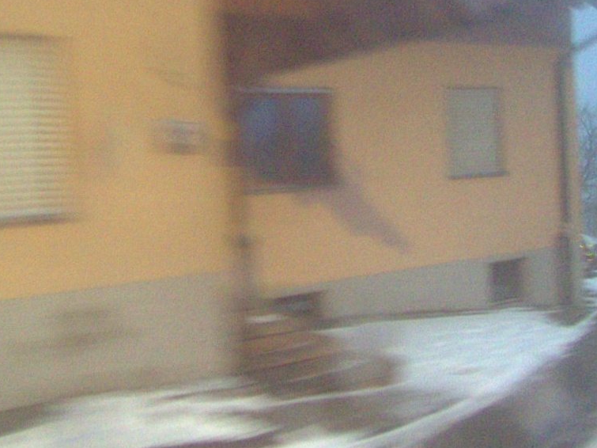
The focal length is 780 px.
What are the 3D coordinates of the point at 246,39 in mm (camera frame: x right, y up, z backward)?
(-562, 1878, -8331)

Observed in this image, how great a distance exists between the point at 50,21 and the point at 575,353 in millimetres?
6164

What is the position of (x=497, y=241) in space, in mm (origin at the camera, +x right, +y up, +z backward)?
(2811, -228, -12189)

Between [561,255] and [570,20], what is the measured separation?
11.5 feet

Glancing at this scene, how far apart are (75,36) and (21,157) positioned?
36.0 inches

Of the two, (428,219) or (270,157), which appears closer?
(270,157)

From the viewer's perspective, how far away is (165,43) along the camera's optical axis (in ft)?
19.0

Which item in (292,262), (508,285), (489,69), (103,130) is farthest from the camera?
(508,285)

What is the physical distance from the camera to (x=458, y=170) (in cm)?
1170

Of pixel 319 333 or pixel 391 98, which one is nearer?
pixel 319 333

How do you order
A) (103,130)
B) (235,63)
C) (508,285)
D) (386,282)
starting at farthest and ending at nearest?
(508,285)
(386,282)
(235,63)
(103,130)

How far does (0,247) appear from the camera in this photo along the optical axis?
16.4ft

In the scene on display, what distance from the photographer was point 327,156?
10221mm

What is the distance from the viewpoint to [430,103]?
1129cm

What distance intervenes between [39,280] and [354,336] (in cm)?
442

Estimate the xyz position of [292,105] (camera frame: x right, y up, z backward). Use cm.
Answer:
(-9, 141, -991)

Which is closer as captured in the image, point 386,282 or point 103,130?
point 103,130

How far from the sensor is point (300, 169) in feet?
32.8

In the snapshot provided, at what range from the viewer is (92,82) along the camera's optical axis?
17.7ft

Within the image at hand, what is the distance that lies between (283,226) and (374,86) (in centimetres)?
230

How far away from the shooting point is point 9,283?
5.05 meters

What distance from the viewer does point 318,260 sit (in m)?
10.1

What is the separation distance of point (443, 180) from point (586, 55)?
10.7 ft
